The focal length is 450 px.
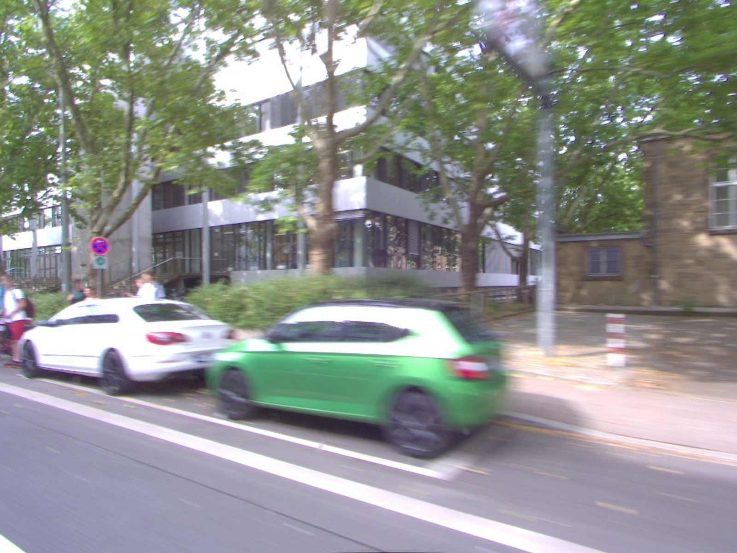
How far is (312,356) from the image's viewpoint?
191 inches

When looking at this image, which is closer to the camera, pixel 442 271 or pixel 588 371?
pixel 588 371

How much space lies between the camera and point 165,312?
7203 mm

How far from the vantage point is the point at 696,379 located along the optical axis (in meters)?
6.90

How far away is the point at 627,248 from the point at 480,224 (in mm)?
7048

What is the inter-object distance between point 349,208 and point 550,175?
17934 mm

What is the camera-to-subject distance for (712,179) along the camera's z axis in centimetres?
1819

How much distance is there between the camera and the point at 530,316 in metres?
16.9

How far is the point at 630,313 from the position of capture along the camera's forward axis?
59.2 ft

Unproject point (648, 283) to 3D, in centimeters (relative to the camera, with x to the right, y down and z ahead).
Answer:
(1236, 27, 1941)

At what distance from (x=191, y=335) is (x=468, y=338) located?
14.6 ft

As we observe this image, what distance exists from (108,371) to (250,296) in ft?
17.1

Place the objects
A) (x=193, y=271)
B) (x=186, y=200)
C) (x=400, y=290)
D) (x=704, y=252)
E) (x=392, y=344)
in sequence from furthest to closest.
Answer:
(x=186, y=200) → (x=193, y=271) → (x=704, y=252) → (x=400, y=290) → (x=392, y=344)

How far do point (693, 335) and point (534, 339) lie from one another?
454cm

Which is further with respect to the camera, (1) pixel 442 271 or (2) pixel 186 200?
(2) pixel 186 200

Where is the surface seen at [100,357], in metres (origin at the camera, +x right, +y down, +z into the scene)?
(-4.12, 1.20, 7.12)

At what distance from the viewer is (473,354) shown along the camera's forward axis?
4099 millimetres

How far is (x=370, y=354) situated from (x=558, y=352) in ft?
19.8

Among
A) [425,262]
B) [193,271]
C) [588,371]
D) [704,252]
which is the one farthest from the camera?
[193,271]

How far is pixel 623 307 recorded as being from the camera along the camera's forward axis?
1910 cm

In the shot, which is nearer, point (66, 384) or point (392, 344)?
point (392, 344)

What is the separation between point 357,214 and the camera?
25.4 m

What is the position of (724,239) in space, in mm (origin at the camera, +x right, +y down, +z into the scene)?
(14554, -1449, 17885)
